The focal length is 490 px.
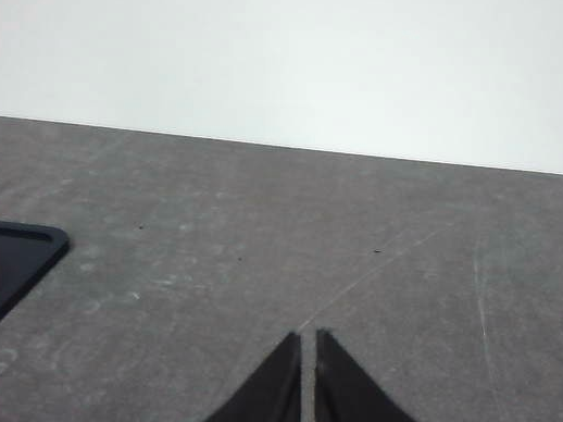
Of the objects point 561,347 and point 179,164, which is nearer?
point 561,347

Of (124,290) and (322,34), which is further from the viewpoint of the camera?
(322,34)

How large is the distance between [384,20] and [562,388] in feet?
1.64

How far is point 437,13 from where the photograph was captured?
25.22 inches

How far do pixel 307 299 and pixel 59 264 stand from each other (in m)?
0.20

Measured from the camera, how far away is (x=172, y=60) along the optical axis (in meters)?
0.69

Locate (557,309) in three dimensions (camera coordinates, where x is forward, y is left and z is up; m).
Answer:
(0.401, -0.231, -0.083)

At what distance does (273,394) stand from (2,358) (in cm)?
28.3

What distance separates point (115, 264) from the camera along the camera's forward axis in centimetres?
41.4

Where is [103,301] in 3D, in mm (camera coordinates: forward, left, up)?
(368, 130, -67)

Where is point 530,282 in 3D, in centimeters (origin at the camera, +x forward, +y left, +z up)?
(43.7, -22.7, -6.5)

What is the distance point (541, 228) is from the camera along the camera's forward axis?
543 mm

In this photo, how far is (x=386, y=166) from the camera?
69.5 cm

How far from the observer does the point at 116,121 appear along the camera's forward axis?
737 millimetres

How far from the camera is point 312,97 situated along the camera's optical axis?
69.9 cm

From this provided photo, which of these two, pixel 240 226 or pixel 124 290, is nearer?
pixel 124 290

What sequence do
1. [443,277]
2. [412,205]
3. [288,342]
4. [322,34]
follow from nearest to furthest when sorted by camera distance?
[288,342], [443,277], [412,205], [322,34]

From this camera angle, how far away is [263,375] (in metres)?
0.10

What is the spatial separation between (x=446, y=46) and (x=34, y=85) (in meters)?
0.57

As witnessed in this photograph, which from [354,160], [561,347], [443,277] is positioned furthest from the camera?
[354,160]

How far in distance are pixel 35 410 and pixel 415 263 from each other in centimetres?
32.0

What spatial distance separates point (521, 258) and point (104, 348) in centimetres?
38.6

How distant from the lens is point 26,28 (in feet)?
2.27
